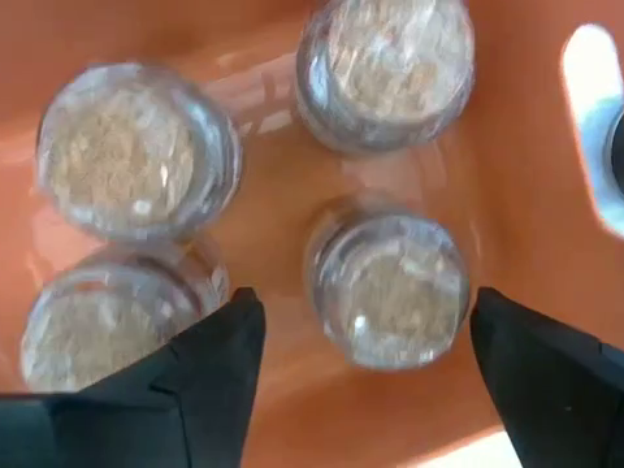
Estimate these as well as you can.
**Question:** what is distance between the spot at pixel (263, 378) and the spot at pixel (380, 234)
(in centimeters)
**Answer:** Approximately 8.9cm.

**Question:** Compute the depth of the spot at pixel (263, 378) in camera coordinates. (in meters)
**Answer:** Maybe 0.158m.

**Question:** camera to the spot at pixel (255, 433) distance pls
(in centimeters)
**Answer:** About 14.9cm.

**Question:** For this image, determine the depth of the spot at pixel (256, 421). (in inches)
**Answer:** The camera is 6.0in from the spot at pixel (256, 421).

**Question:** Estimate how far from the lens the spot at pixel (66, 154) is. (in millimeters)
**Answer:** About 82mm from the camera.

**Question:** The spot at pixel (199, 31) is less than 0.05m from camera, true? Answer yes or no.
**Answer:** no

